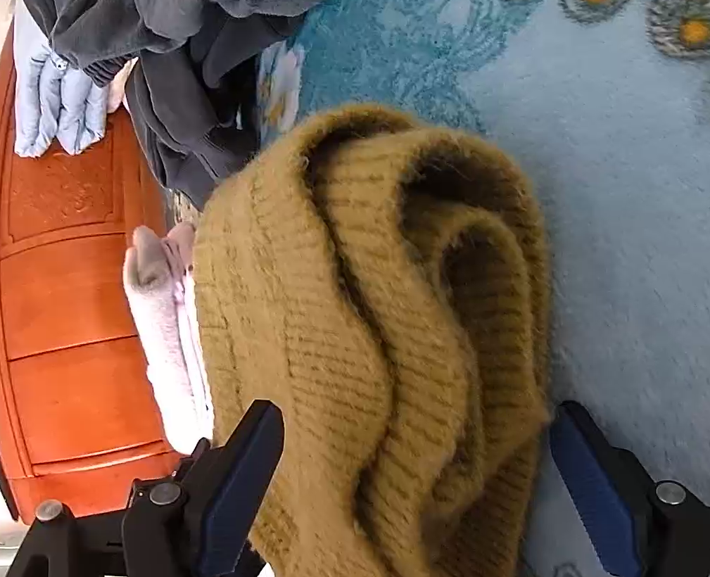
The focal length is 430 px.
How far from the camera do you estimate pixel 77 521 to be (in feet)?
0.226

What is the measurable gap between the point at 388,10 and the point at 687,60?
127 millimetres

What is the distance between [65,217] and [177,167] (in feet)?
2.714

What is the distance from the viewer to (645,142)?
7.4 centimetres

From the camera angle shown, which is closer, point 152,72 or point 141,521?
point 141,521

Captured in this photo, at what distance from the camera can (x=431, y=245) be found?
91mm

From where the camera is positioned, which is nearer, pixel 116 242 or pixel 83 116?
pixel 83 116

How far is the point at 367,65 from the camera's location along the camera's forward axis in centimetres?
17.1

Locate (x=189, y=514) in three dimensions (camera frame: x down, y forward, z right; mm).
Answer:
(43, 71, -33)

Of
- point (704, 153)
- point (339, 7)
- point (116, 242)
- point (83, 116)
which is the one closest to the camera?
point (704, 153)

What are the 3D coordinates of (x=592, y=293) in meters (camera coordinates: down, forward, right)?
(0.001, 0.093, 0.057)

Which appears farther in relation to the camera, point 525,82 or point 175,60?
point 175,60

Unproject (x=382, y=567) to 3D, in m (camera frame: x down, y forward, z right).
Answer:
(0.077, 0.102, 0.005)

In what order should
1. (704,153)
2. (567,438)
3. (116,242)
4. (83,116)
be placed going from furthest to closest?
(116,242)
(83,116)
(567,438)
(704,153)

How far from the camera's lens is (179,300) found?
563 mm

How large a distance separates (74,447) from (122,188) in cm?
67.8

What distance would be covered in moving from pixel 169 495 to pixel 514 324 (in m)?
0.085

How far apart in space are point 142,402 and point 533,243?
107.8 cm

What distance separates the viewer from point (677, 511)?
5.5 centimetres

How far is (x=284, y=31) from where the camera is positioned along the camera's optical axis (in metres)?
0.229

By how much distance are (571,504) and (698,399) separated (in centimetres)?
5.4

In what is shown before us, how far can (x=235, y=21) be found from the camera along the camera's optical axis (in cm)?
21.8

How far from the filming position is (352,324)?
0.329 ft
